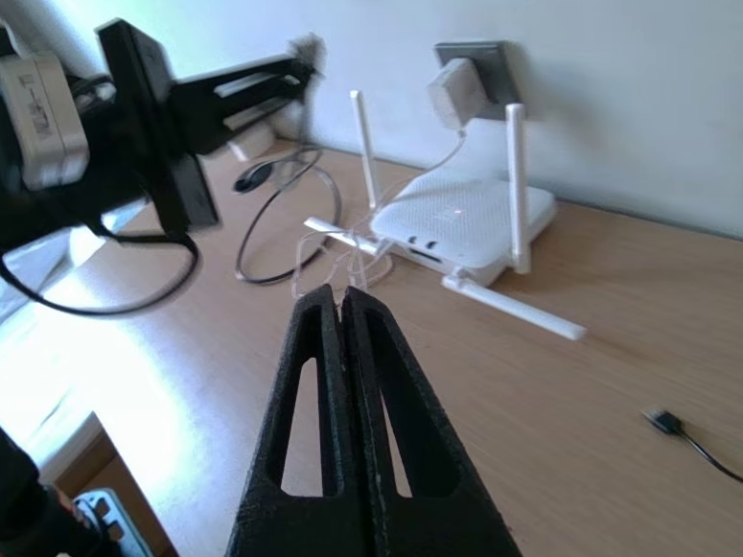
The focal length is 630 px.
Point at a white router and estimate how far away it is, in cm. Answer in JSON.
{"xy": [461, 221], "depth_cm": 68.3}
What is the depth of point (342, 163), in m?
1.00
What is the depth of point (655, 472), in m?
0.44
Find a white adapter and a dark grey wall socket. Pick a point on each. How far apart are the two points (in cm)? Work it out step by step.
White adapter: at (457, 92), depth ≈ 62.8 cm
Dark grey wall socket: at (482, 51), depth ≈ 60.3 cm
Difference across the image ≈ 3.6 cm
Depth difference = 62.8 - 60.3 = 2.5 cm
Straight-line distance = √(difference across the image² + depth difference²) = √(3.6² + 2.5²) = 4.4 cm
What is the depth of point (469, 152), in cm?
74.5
